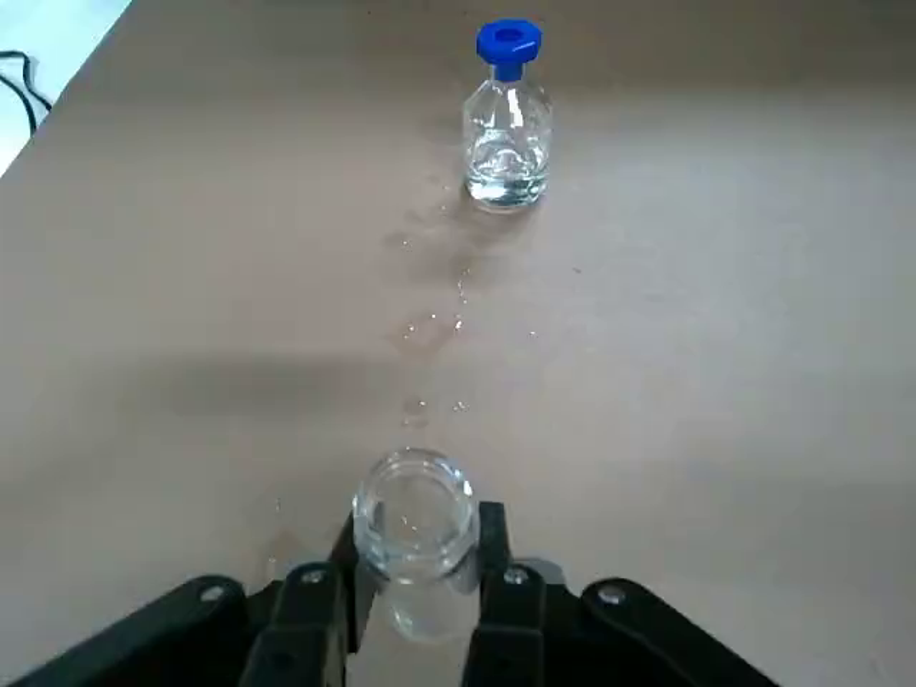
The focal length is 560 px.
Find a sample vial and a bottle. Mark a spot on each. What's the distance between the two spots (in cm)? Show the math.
Sample vial: pixel (415, 507), depth ≈ 13.7 cm
Bottle: pixel (507, 113), depth ≈ 33.6 cm
Gap across the image ≈ 18.7 cm
Depth gap = 33.6 − 13.7 = 19.9 cm
Distance = √(gap across the image² + depth gap²) = √(18.7² + 19.9²) = 27.3 cm
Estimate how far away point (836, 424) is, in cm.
28.5
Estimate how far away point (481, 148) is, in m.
0.354
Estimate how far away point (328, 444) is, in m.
0.295
